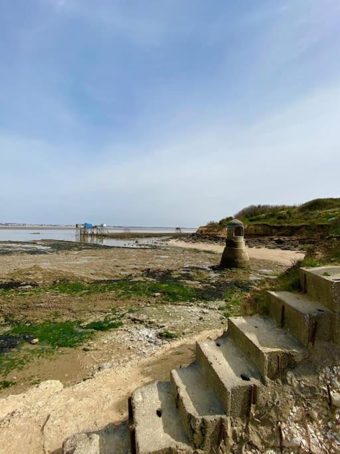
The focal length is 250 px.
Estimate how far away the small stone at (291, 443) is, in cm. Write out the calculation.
Endpoints: (283, 445), (300, 442)
Real span: about 16.6 cm
Apparent span = sqrt((300 - 283)^2 + (445 - 442)^2) = 17 px
Depth = focal length * real span / apparent span = 250 * 16.6 / 17 = 244.1 cm
